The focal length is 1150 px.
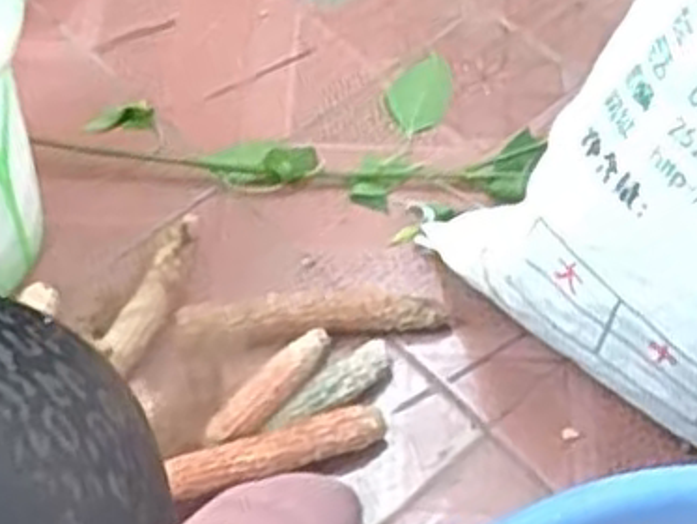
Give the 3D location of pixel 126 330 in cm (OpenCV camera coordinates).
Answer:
(-15.9, 4.9, 82.8)

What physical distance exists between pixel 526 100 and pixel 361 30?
0.160 meters

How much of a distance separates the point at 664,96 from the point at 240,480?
36.0 cm

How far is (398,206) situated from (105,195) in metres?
0.234

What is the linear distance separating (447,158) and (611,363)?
0.276m

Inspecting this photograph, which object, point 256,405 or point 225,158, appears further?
point 225,158

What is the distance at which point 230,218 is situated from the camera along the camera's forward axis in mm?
905

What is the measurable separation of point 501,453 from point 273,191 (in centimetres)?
28.1

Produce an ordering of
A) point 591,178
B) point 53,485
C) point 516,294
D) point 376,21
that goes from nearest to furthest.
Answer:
point 53,485 → point 591,178 → point 516,294 → point 376,21

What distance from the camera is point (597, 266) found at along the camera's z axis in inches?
26.95

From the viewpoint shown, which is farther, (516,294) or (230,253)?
(230,253)

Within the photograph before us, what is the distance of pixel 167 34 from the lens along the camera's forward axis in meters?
1.014

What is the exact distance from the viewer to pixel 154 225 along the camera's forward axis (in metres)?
0.901

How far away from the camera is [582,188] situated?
0.685 meters

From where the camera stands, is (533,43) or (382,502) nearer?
(382,502)

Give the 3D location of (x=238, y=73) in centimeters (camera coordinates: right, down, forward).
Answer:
(-9.4, -16.0, 98.4)

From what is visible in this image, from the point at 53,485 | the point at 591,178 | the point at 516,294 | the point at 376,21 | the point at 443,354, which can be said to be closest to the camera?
the point at 53,485

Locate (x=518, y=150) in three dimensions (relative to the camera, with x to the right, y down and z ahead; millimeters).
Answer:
(137, -90, 923)

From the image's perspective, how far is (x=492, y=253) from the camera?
0.794 metres

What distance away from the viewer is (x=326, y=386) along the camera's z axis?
79.7cm

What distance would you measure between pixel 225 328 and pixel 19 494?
527 mm

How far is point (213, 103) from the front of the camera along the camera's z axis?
0.972 meters

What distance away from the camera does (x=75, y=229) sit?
90.8cm
